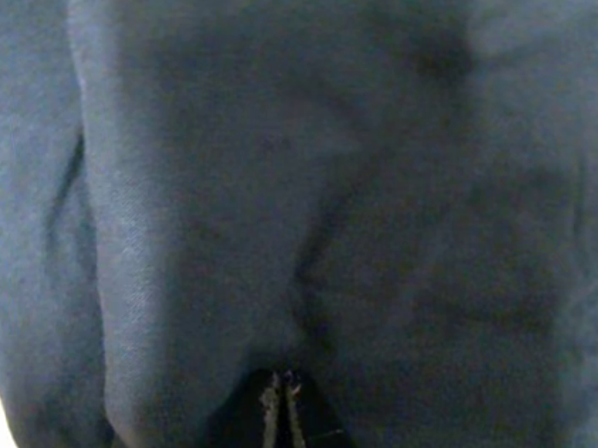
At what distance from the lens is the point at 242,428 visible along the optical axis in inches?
2.68

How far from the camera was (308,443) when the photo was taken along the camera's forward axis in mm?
64

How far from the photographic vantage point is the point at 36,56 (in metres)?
0.115

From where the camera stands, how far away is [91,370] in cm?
10.1

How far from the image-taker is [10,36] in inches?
4.47

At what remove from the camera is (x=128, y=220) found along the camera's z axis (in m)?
0.105

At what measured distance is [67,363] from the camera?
0.330 ft

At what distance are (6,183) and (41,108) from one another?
2.1 centimetres

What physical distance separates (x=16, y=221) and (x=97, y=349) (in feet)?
0.121

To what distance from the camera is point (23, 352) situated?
99 mm

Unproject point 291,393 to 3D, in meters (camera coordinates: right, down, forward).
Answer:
(-0.001, 0.030, 0.082)

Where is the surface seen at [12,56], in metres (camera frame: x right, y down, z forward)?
(-0.072, -0.042, 0.113)

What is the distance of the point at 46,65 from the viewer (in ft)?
0.376

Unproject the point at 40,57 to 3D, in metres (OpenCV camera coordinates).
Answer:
(-0.066, -0.043, 0.115)
